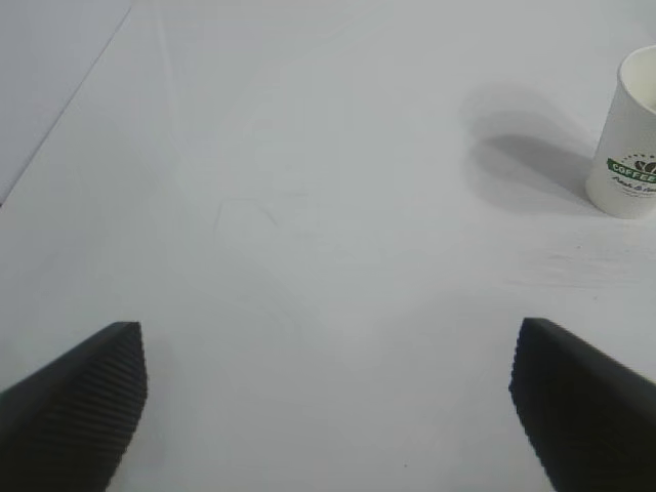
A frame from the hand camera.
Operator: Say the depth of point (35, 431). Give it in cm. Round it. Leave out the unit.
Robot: 8
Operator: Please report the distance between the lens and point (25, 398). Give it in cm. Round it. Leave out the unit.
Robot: 9
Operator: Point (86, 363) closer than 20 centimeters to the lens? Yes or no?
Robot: yes
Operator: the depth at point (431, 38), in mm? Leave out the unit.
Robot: 584
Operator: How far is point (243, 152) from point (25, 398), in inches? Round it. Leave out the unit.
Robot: 17
